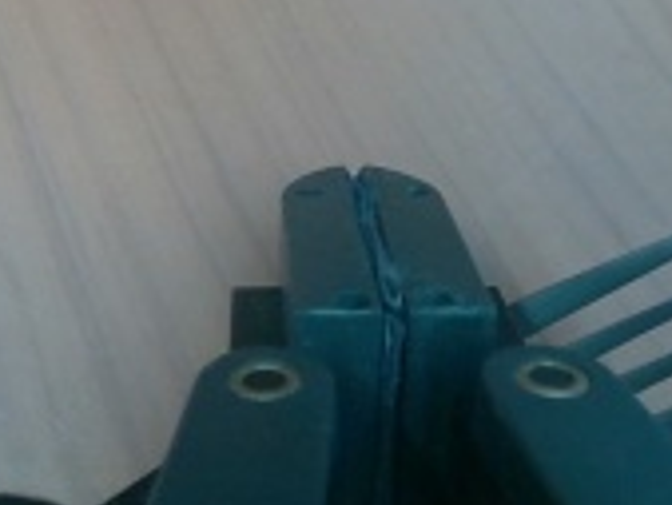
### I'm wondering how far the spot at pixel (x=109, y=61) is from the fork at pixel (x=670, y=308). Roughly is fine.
Estimated: 0.08 meters.

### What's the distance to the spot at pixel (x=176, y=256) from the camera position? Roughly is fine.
0.11 meters from the camera.

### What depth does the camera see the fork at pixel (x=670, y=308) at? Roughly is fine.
Roughly 0.12 meters from the viewpoint.

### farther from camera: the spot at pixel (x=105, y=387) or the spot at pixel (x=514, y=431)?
My answer is the spot at pixel (x=105, y=387).

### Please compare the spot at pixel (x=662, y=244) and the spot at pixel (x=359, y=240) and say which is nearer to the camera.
It looks like the spot at pixel (x=359, y=240) is nearer.

